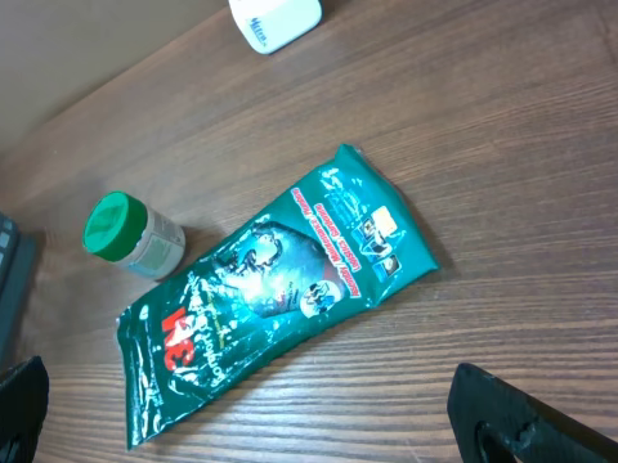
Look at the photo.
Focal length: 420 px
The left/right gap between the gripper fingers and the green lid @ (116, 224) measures 122 millimetres left.
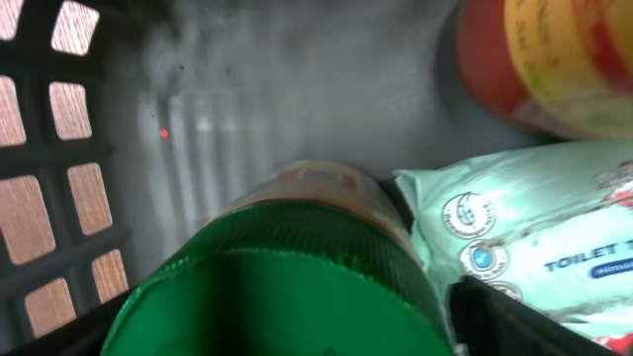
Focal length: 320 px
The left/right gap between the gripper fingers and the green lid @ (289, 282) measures 3 millimetres left.
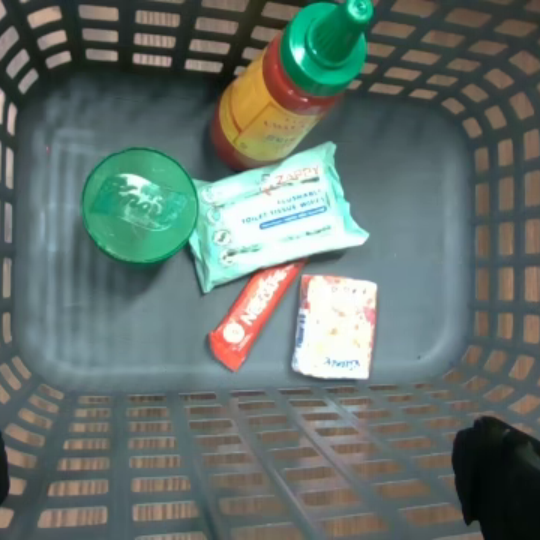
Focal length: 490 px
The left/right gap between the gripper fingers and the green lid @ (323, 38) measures 37 millimetres right.
